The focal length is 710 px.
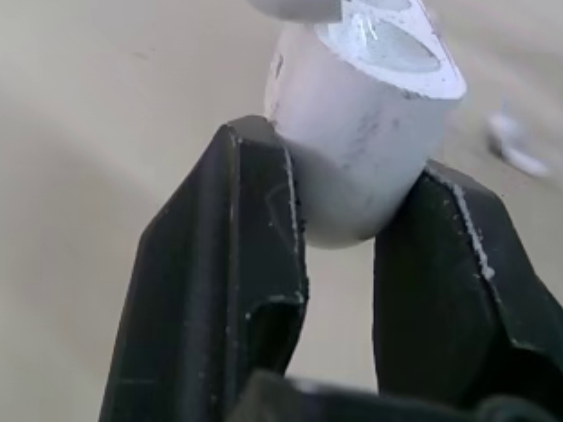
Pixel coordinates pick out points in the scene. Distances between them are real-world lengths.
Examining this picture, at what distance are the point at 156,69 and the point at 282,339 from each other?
0.180 metres

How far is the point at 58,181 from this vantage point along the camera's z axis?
6.99 inches

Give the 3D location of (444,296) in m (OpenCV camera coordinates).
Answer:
(0.016, 0.008, 0.072)

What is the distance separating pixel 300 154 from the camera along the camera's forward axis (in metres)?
0.081

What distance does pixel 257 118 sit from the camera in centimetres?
8.8

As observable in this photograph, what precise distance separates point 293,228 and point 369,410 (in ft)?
0.076

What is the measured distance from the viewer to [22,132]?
185 millimetres

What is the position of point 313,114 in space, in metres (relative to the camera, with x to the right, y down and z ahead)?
(0.003, -0.011, 0.077)

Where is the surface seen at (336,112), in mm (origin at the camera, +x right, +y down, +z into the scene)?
(6, -11, 75)

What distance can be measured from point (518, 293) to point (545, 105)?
0.286m

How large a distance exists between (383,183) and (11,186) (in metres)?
0.119

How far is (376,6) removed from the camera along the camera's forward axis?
3.36 inches

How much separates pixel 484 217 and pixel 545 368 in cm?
1.7

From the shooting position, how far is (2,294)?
5.92 inches

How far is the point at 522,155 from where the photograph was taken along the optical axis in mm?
276

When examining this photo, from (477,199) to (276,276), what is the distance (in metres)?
0.026

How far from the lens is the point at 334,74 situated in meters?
0.073

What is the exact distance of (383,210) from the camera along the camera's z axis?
8.3 cm
